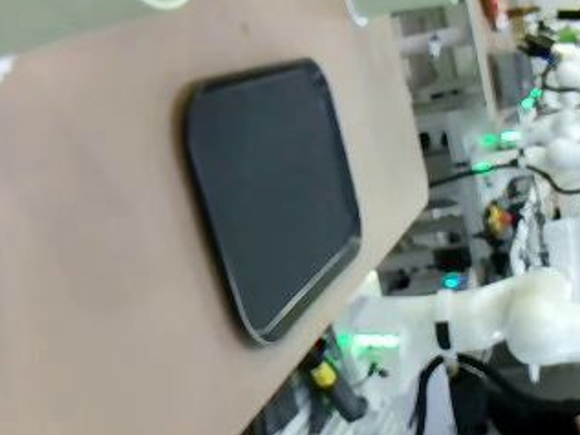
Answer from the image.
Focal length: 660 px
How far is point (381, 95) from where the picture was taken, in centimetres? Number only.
109.6
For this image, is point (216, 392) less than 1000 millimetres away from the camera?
Yes.
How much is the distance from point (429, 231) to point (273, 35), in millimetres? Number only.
2241
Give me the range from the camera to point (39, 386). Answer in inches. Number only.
15.8
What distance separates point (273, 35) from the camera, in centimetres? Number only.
76.6
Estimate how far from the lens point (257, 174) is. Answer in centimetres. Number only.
68.9
